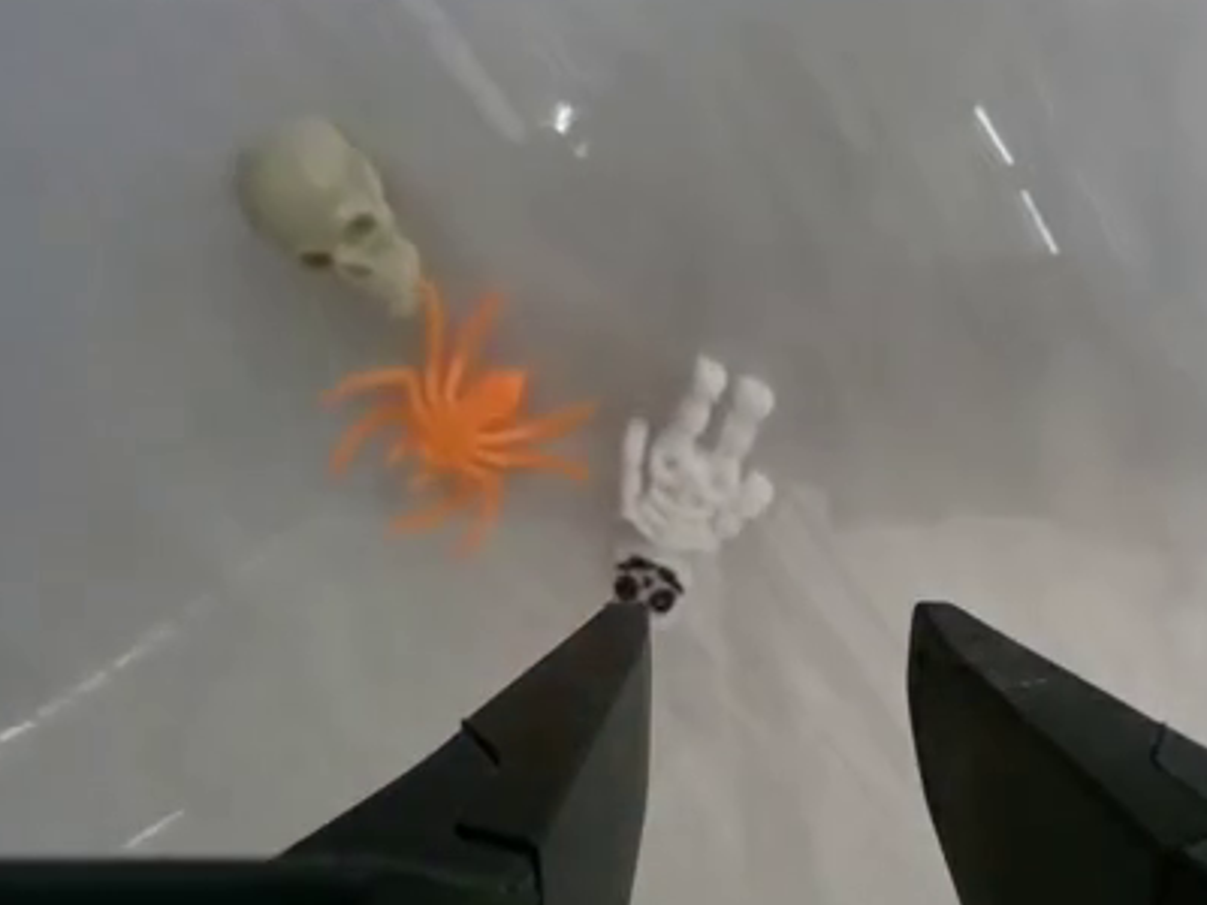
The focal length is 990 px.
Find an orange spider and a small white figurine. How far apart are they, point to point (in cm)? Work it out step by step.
Orange spider: pixel (457, 405), depth ~ 13.3 cm
Small white figurine: pixel (309, 182), depth ~ 12.3 cm
Difference across the image ~ 3.2 cm
Depth difference = 13.3 - 12.3 = 1.0 cm
Straight-line distance = sqrt(difference across the image**2 + depth difference**2) = sqrt(3.2**2 + 1.0**2) = 3.4 cm
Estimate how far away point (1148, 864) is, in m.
0.062
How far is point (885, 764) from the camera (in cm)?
15.2
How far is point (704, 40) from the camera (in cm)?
11.8
